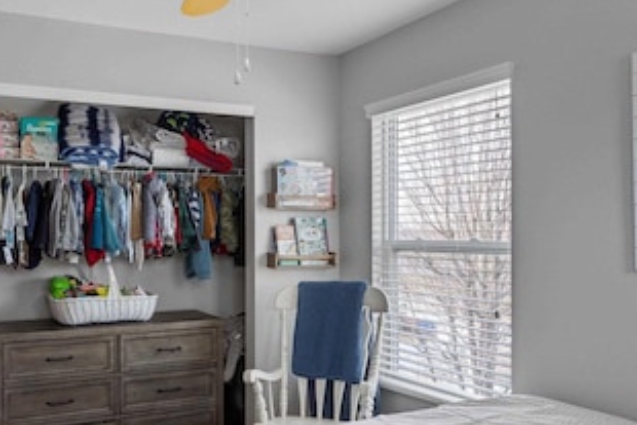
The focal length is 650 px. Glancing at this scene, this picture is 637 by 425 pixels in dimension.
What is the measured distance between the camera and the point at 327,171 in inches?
152

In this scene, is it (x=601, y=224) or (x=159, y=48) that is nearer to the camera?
(x=601, y=224)

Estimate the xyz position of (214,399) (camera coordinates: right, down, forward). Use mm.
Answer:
(-622, 1110, 3759)

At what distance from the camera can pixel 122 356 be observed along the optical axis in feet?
11.3

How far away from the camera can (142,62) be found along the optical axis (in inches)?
133

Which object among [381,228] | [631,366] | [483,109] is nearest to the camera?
[631,366]

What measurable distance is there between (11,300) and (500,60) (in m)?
2.85

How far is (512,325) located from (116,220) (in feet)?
6.86

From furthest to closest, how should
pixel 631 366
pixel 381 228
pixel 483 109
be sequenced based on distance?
1. pixel 381 228
2. pixel 483 109
3. pixel 631 366

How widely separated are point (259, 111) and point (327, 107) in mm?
468

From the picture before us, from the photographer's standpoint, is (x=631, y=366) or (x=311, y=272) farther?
(x=311, y=272)

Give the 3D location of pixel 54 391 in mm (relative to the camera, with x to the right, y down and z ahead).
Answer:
(-1393, 947, 3205)

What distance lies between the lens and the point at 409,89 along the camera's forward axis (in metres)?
3.49

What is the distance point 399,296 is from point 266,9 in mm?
1650

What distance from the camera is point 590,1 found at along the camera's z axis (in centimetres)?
264

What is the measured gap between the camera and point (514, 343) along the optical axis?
2.92 metres

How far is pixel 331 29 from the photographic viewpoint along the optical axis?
352 cm

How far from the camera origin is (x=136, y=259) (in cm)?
374

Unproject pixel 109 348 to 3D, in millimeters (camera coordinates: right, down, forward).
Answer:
(-1148, 747, 3398)

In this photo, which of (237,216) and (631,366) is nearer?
(631,366)

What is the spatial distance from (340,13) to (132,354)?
2099mm

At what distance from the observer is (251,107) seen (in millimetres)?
3700

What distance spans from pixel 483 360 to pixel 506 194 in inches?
29.8
